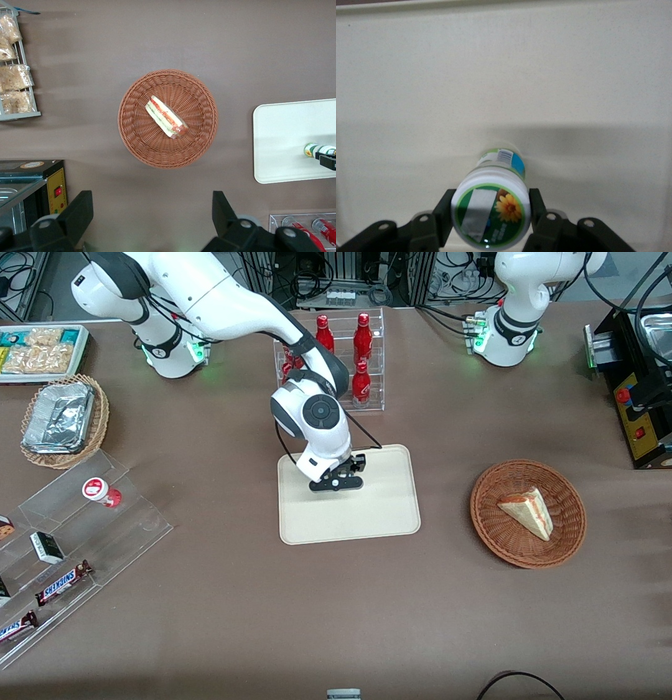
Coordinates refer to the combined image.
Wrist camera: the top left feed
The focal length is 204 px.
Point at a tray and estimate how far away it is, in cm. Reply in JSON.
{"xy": [283, 136], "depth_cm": 63.3}
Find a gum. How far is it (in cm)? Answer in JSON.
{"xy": [313, 150], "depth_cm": 60.9}
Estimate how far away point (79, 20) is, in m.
0.574
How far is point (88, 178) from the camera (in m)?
0.647
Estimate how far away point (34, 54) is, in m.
0.583
